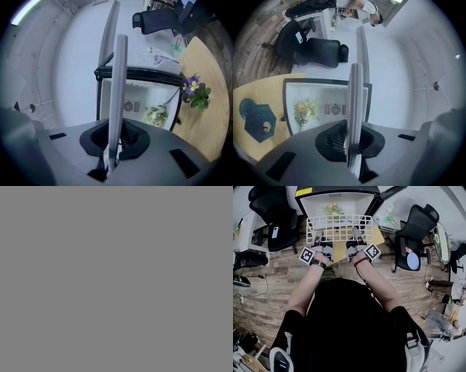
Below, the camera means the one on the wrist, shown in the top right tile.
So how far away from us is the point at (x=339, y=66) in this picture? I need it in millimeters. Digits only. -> 804
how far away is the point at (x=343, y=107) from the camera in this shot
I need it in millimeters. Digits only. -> 439
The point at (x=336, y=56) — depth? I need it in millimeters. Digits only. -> 723
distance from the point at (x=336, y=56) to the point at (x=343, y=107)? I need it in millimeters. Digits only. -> 745
